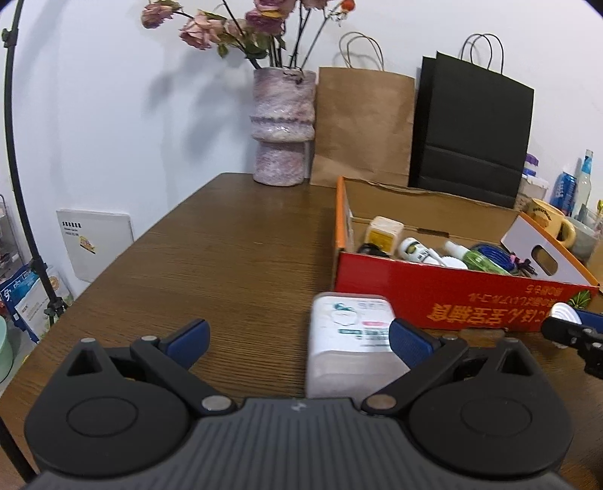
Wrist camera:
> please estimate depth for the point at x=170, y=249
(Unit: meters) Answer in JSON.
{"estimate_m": 0.325}
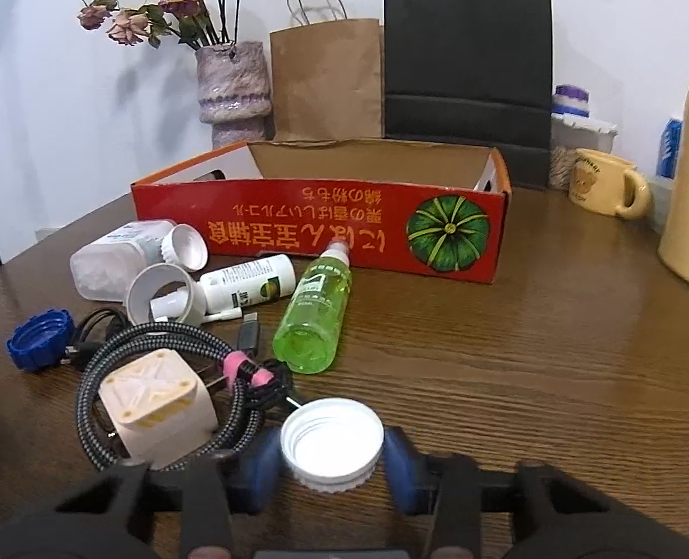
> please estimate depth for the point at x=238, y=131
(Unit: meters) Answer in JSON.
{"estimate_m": 0.694}
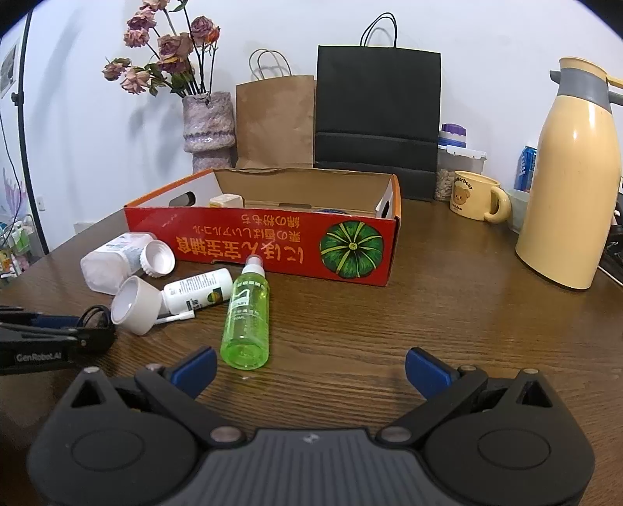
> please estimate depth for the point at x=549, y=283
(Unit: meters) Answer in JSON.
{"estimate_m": 0.288}
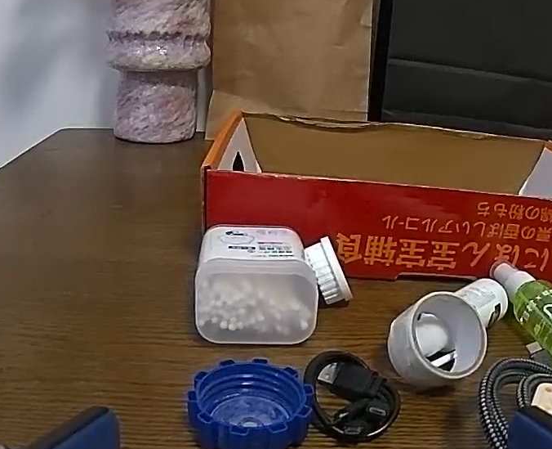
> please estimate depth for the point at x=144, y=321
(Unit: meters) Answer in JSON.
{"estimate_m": 0.348}
